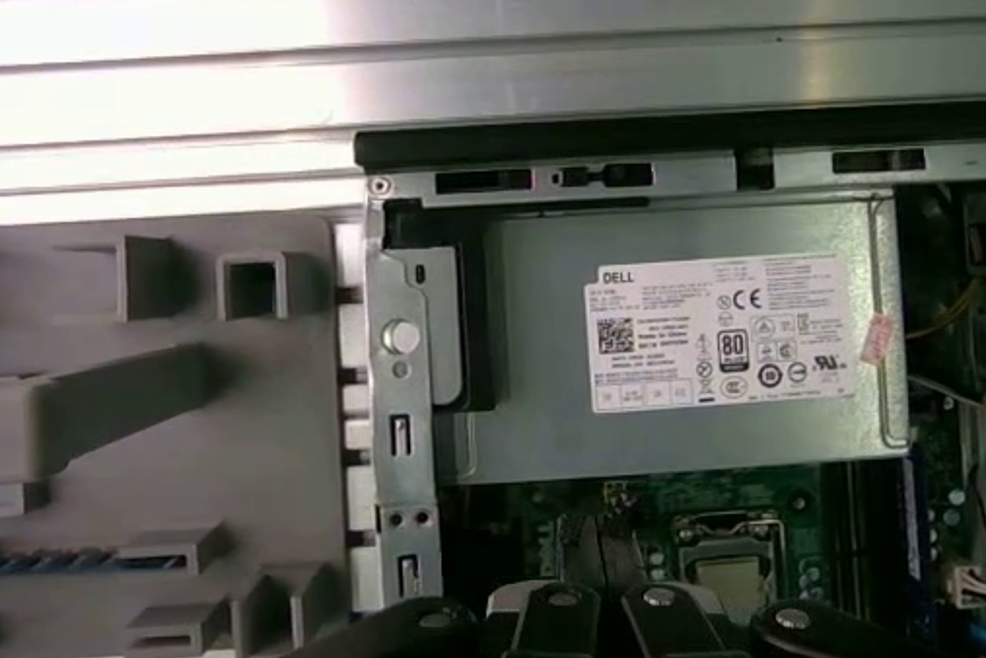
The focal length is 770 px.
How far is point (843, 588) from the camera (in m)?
0.360
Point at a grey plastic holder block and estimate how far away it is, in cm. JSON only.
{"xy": [16, 433], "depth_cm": 23.1}
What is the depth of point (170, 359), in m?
0.337
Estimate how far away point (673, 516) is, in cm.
36.0
